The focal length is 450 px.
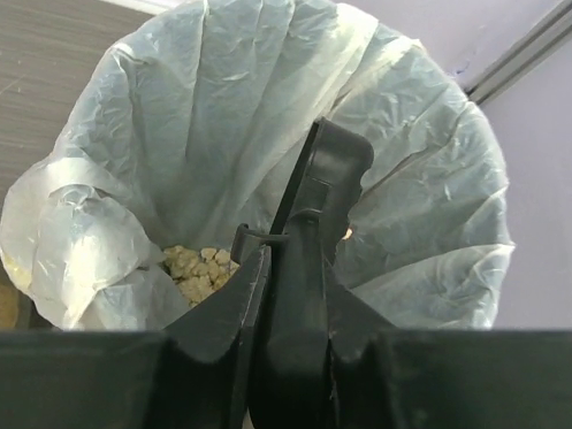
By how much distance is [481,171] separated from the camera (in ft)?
0.879

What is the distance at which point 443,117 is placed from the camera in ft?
0.918

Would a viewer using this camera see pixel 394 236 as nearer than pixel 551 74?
Yes

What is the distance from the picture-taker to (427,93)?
11.00 inches

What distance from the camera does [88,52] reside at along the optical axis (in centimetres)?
52.0

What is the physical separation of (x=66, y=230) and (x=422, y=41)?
1.800 feet

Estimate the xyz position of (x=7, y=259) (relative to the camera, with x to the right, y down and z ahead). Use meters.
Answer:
(-0.202, 0.032, 0.329)

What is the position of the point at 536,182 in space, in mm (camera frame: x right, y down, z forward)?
(304, -39, 538)

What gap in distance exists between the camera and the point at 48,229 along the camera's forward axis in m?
0.196

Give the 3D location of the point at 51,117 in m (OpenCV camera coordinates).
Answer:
(-0.251, -0.104, 0.482)

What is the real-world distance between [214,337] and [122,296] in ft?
0.422

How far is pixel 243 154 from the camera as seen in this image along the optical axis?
36.3 centimetres

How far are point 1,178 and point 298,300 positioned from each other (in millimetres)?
457

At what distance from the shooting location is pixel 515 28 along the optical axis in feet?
1.834

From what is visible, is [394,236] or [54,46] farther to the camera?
[54,46]

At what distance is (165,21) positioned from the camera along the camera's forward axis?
0.236m

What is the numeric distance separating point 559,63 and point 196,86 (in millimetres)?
472

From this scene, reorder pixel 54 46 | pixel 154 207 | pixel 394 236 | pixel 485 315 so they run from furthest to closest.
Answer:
1. pixel 54 46
2. pixel 154 207
3. pixel 394 236
4. pixel 485 315

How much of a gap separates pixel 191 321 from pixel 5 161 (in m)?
0.460

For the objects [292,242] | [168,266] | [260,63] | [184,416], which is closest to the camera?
[184,416]

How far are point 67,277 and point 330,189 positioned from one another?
117 millimetres

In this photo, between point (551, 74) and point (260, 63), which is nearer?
point (260, 63)

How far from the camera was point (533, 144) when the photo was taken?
1.812ft
